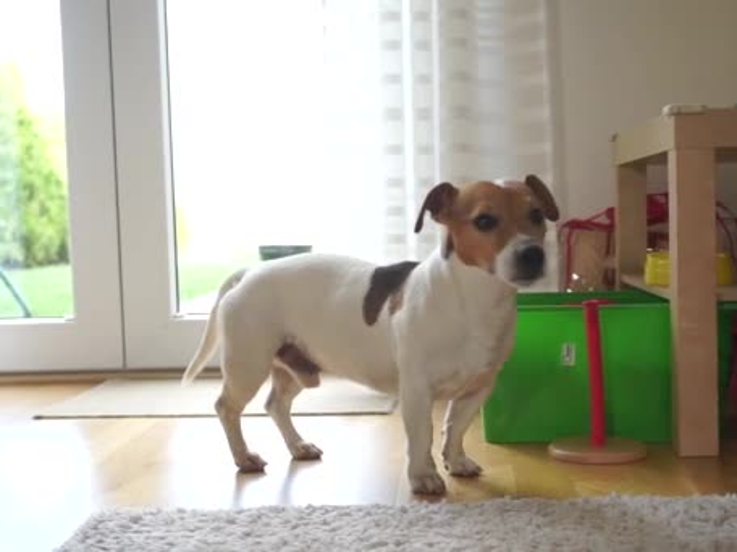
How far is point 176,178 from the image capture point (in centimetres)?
289

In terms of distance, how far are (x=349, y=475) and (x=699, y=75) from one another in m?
1.52

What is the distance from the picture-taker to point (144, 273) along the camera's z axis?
2.84 metres

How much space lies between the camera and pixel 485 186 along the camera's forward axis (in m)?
1.59

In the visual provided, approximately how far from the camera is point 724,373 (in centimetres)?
205

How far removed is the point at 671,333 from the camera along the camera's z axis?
1837mm

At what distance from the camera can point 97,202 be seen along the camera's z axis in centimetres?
282

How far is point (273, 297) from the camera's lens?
5.83 ft

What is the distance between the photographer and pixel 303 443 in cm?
187

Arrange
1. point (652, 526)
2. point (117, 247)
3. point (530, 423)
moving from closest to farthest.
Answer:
point (652, 526)
point (530, 423)
point (117, 247)

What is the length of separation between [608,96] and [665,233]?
0.41m

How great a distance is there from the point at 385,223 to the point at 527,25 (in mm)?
625

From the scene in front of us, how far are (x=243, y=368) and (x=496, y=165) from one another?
1.00 metres

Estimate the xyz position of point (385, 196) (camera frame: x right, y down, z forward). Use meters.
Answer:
(0.04, -0.21, 2.46)

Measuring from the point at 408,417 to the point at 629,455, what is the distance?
444 mm

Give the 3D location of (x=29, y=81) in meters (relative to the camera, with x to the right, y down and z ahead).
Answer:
(-1.02, -0.59, 2.91)

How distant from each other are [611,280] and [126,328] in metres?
1.42

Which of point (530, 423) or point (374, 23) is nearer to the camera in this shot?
point (530, 423)

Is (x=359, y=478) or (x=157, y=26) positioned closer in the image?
(x=359, y=478)

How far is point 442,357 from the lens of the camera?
5.27 ft

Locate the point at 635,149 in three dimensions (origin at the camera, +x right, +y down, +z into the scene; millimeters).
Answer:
(600, -285, 2118)

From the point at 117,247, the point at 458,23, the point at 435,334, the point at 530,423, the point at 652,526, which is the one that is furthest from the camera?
the point at 117,247

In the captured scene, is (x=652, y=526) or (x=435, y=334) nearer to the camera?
(x=652, y=526)
